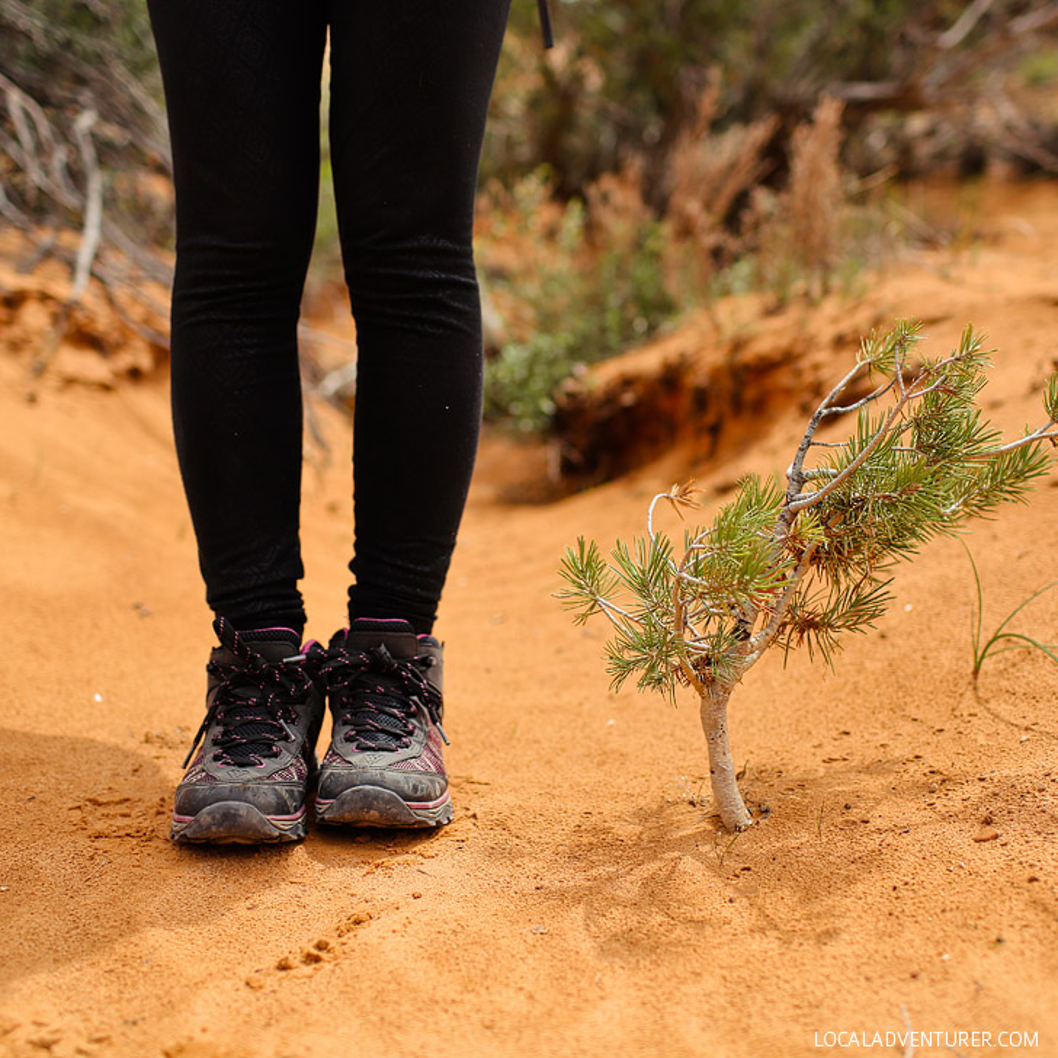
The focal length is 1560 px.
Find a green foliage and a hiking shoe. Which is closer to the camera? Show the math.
Green foliage: at (813, 528), depth ≈ 107.0 cm
Hiking shoe: at (252, 744), depth ≈ 120.3 cm
Compare the depths: 107.0 < 120.3
Closer: green foliage
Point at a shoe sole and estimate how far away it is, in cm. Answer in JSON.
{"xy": [381, 810], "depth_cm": 117.5}
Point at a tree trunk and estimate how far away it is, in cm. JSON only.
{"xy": [723, 760], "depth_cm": 112.9}
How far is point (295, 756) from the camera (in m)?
1.21
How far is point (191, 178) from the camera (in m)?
1.19
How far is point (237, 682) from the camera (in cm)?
122.9
